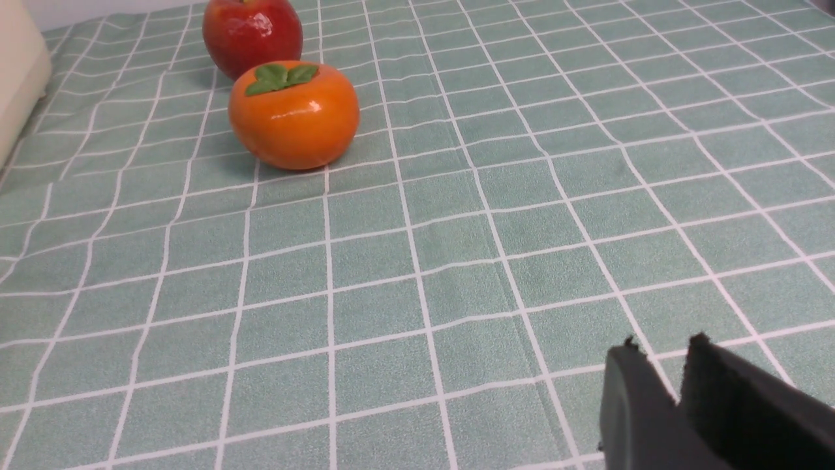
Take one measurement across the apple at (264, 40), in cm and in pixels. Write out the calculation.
Physical size: about 7.7 cm
Endpoints: (204, 40), (303, 40)
Size in the image = 303 - 204 = 99 px
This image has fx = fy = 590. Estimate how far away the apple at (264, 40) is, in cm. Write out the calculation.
Distance from the camera = focal length * physical size / size in the image = 590 * 7.7 / 99 = 45.9 cm
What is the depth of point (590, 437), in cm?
23.9
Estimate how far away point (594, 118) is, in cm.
41.5
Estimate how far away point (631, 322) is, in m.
0.28
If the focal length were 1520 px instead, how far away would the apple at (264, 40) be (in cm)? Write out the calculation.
Distance from the camera = focal length * physical size / size in the image = 1520 * 7.7 / 99 = 118.2 cm
